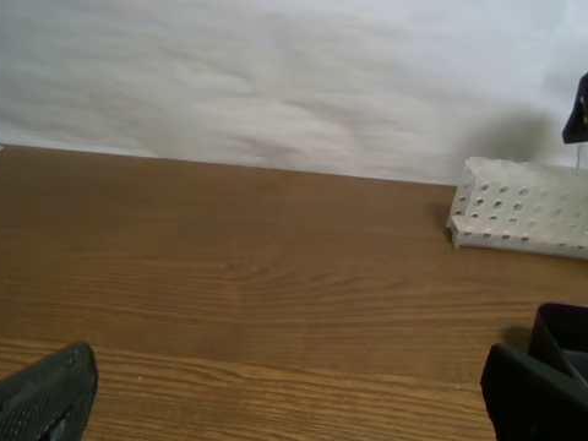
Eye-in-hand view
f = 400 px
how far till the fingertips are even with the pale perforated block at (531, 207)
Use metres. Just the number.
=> 0.349
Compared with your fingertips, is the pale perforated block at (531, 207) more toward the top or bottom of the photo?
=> top
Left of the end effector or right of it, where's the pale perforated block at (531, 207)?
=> right
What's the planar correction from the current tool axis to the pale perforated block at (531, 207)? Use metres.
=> right 0.252, down 0.110
